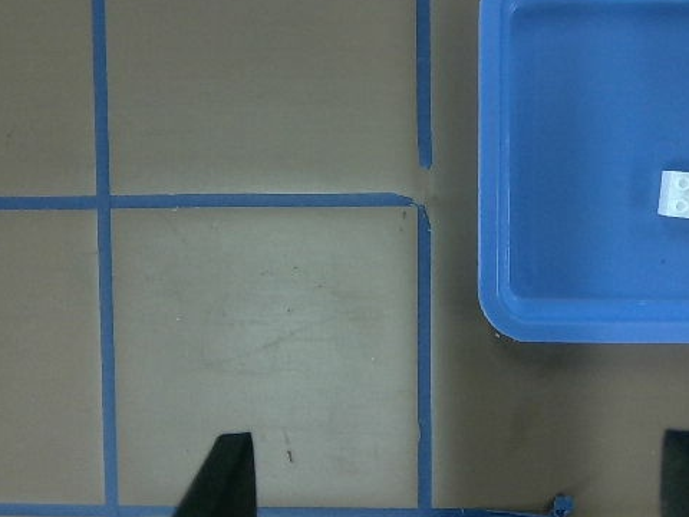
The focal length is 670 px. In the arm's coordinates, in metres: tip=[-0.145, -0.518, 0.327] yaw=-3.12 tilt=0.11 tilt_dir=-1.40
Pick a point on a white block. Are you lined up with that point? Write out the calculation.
White block: pixel (688, 193)
Spot straight below the gripper: (438, 272)
Error right in the picture ≈ 0.176 m
Error up in the picture ≈ 0.055 m
Picture right, in the arm's axes = (cos(yaw), sin(yaw)) = (cos(-3.12), sin(-3.12)) = (-1.000, -0.022)
Picture up, in the arm's axes = (-sin(yaw), cos(yaw)) = (0.022, -1.000)
Move = error right × picture right + error up × picture up = 0.176 × (-1.000, -0.022) + 0.055 × (0.022, -1.000) = (-0.175, -0.059) m
Goal = tip + move = (-0.145, -0.518) + (-0.175, -0.059) = (-0.320, -0.577) m
Distance to move = √((-0.175)² + (-0.059)²) = 0.185 m
Lined up (within 0.02 m)? 0.185 ≥ 0.02, so no
